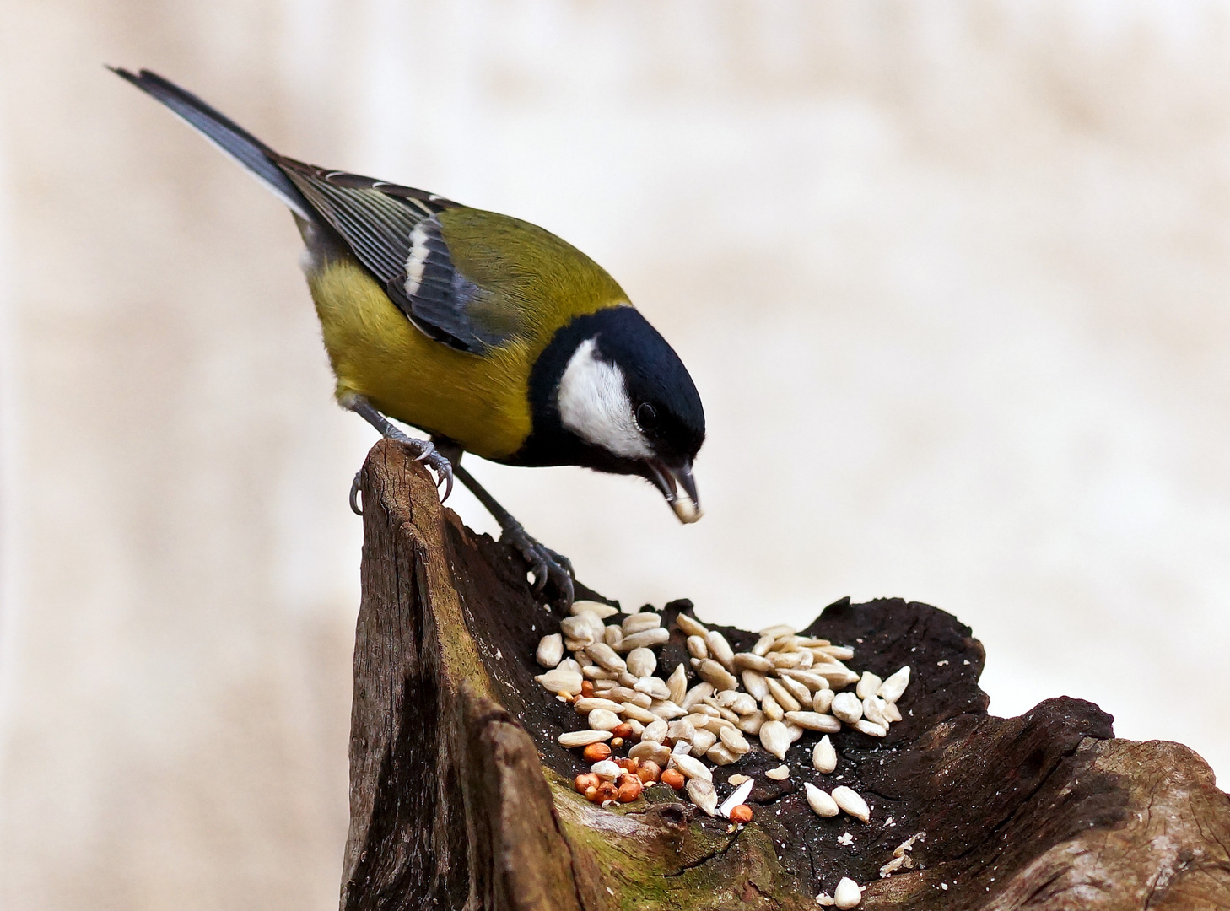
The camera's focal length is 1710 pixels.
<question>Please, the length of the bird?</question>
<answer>139 millimeters.</answer>
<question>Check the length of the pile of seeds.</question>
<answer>63 millimeters.</answer>
